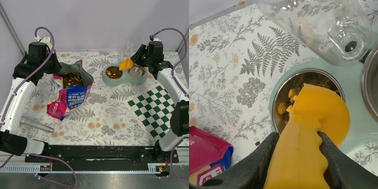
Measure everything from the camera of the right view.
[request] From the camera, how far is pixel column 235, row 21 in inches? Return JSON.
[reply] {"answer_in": 21.1}
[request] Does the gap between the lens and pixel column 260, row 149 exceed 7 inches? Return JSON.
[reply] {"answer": false}
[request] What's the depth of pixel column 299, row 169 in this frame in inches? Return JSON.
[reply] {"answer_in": 3.3}
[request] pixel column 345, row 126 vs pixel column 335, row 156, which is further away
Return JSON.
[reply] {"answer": "pixel column 345, row 126"}
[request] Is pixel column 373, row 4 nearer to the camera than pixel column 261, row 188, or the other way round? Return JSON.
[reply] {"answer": "pixel column 261, row 188"}
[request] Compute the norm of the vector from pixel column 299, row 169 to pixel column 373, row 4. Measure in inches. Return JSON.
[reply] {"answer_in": 13.8}
